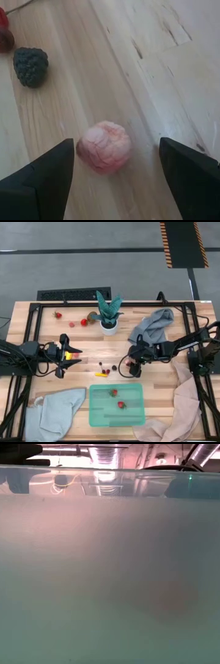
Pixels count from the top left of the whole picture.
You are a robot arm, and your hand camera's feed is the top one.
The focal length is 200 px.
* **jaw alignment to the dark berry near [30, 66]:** left: 5.5 cm; up: 3.8 cm
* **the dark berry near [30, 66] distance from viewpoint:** 13.0 cm
